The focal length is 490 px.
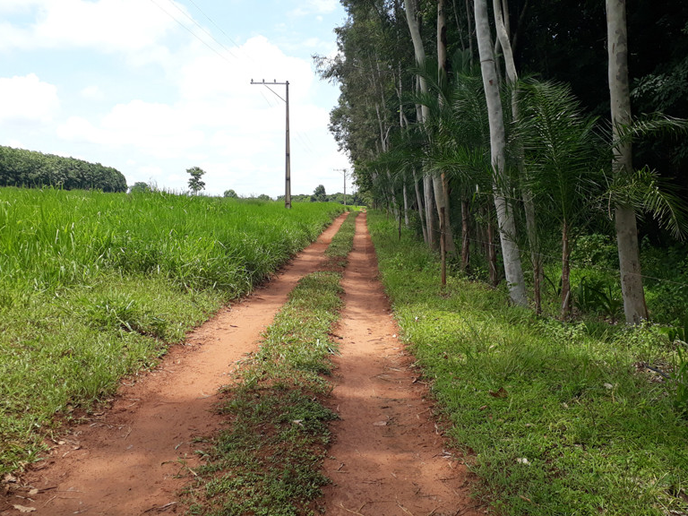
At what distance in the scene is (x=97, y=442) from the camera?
342 centimetres

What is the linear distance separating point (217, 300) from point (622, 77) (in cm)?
583

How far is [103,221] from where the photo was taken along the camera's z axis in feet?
24.9

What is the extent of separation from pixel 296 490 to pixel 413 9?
10.7m

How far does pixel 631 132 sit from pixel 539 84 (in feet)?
3.67

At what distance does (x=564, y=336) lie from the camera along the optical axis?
17.6 feet

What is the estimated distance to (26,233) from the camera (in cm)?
614

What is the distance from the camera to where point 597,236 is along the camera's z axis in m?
10.9

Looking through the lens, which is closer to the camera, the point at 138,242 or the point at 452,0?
the point at 138,242

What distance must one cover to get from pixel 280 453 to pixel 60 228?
5.06 m

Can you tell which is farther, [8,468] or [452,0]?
[452,0]

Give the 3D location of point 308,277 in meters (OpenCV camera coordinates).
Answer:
(-0.65, 0.36, 9.29)

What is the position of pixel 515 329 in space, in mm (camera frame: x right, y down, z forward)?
(1996, 826, 5532)

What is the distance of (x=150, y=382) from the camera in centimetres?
443

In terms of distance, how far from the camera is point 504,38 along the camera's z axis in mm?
6781

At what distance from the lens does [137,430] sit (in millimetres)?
3574

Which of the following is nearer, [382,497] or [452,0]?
[382,497]

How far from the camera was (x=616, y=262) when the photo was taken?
10414mm

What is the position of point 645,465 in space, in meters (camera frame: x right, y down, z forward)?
(1.77, 1.22, 2.75)

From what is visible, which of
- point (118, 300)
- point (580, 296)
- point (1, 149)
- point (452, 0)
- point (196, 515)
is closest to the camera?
point (196, 515)

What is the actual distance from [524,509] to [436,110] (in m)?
7.47

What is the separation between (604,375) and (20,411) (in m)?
4.50

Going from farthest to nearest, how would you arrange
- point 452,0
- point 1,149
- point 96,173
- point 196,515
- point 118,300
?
1. point 96,173
2. point 1,149
3. point 452,0
4. point 118,300
5. point 196,515
